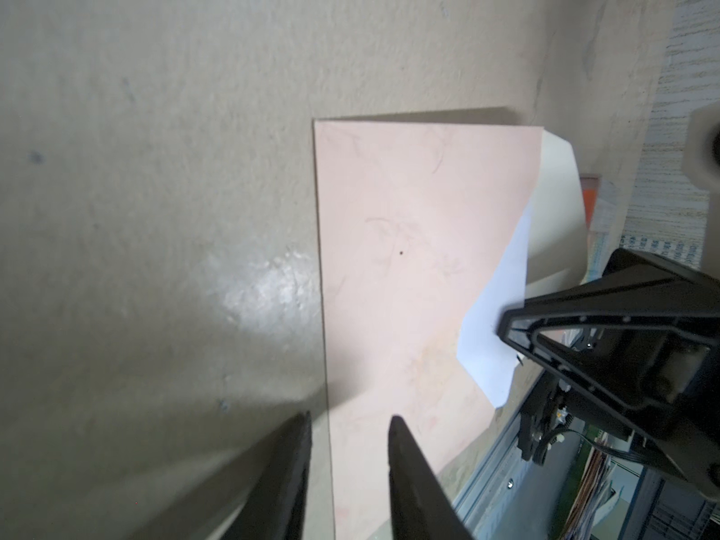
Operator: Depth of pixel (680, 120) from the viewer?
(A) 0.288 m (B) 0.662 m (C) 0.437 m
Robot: (C)
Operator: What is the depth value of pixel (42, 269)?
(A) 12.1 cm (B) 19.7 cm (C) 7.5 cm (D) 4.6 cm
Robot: (D)
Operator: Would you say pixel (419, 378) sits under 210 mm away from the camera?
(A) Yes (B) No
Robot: (A)
